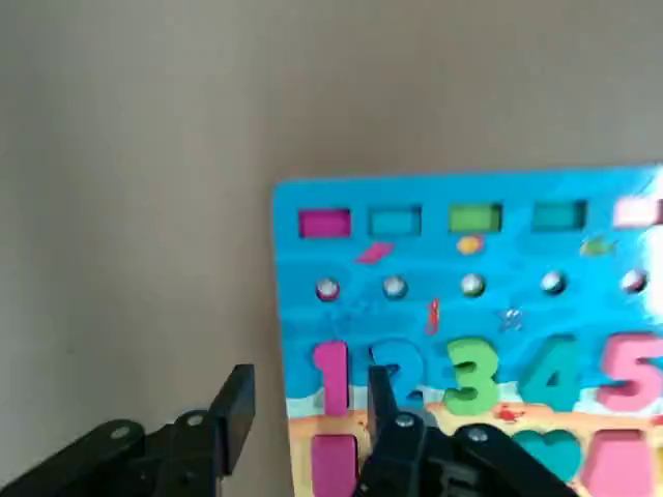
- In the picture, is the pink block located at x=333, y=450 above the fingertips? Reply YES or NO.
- NO.
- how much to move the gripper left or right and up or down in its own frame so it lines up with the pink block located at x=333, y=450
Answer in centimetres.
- The in-plane displacement from the gripper axis to the pink block located at x=333, y=450 amounts to 0.8 centimetres to the right and 5.0 centimetres down.
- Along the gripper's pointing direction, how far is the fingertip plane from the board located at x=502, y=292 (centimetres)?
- 3.0 centimetres more.
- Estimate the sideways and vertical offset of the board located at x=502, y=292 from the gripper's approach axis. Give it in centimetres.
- Aligning the claw with the board located at x=502, y=292 in gripper coordinates takes 8.4 centimetres to the right and 3.0 centimetres up.
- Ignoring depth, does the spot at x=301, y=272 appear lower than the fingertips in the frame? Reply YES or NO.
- NO.
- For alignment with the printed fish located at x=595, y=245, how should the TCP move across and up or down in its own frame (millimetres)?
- The gripper should go 123 millimetres to the right and 51 millimetres up.
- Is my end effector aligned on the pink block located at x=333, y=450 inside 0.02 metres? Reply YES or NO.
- NO.
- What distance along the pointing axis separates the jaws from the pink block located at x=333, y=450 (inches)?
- That'd be 1.3 inches.
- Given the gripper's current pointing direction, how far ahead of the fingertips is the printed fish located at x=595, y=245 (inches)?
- 1.1 inches or so.
